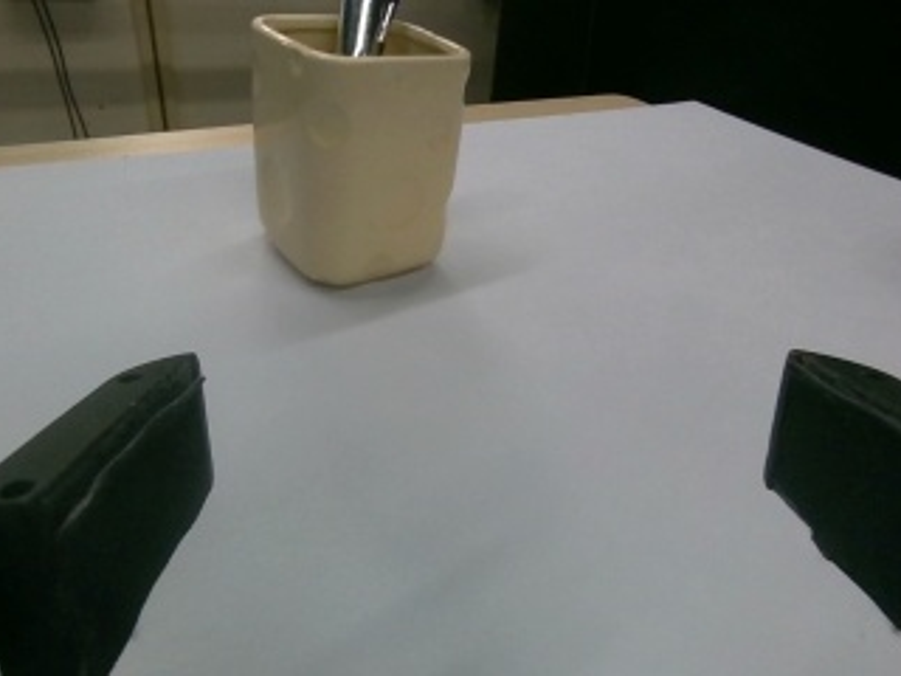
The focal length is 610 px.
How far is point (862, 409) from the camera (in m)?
0.075
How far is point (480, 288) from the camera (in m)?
0.320
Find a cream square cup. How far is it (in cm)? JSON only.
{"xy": [356, 116], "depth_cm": 24.7}
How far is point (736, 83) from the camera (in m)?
1.149
